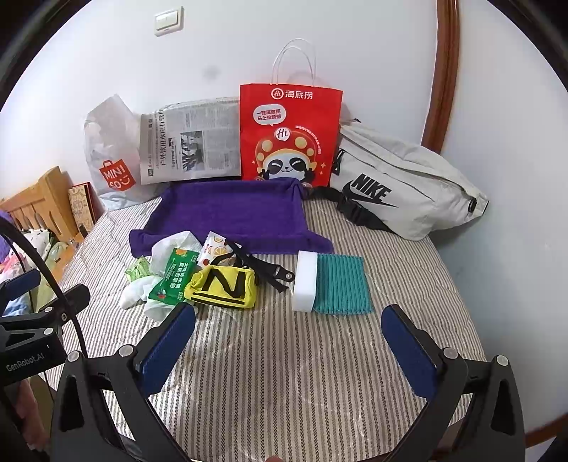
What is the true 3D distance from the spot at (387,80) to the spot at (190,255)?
Around 26.1 in
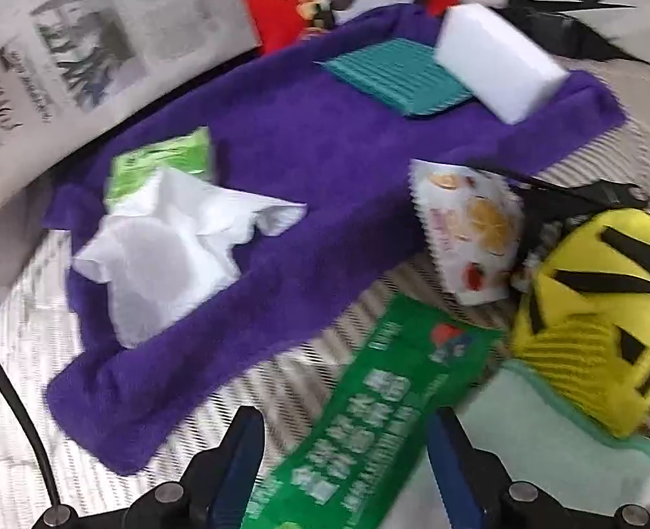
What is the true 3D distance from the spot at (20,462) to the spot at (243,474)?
Around 7.5 in
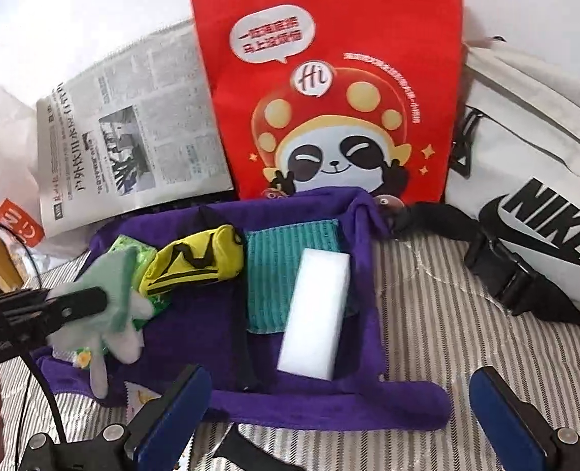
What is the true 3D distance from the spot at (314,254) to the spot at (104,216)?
Around 11.7 in
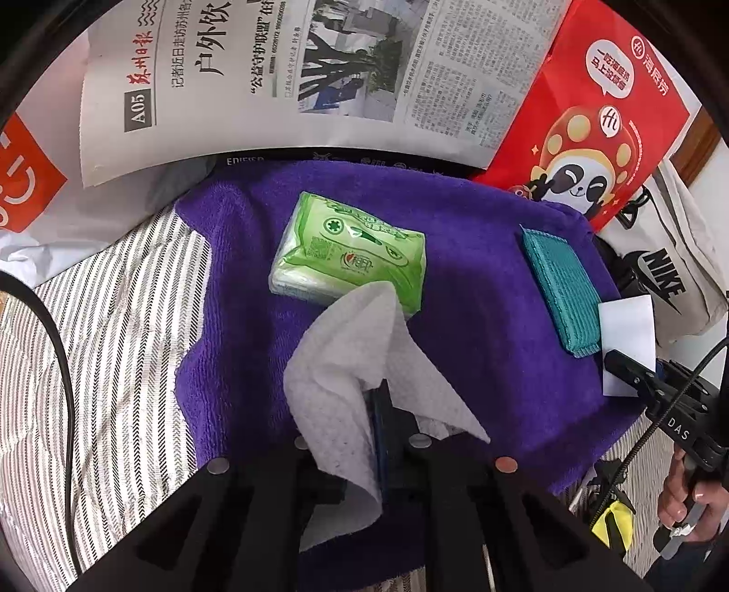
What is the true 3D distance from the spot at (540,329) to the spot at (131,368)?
Around 10.3 in
